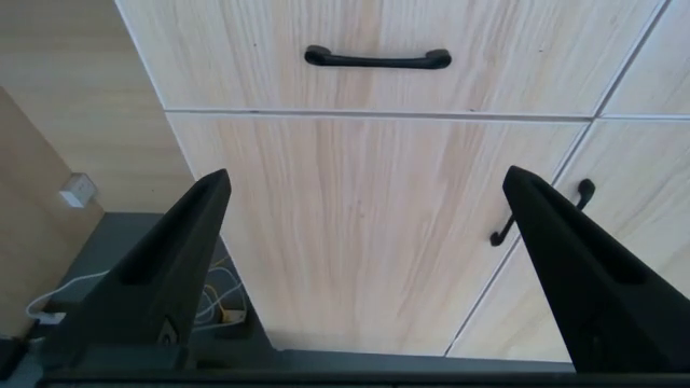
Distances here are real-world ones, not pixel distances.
The estimated distance from the point at (179, 166) to the point at (266, 100) is 930 millimetres.
Taking depth into account, the point at (510, 143) and the point at (688, 60) are 165 millimetres apart.
The point at (179, 166) appears at a camera distance of 1162 millimetres.
As far as I can tell, the point at (266, 100) is 356 millimetres from the camera.
The direct distance between the point at (314, 146) and the point at (406, 222) works out to 190 millimetres.
From where the picture was taken, the point at (688, 60) is about 326 millimetres away.
The distance from the camera to the point at (314, 146) comes out to 402 millimetres.
Of the pair the point at (406, 222) and the point at (510, 143), the one farther out is the point at (406, 222).
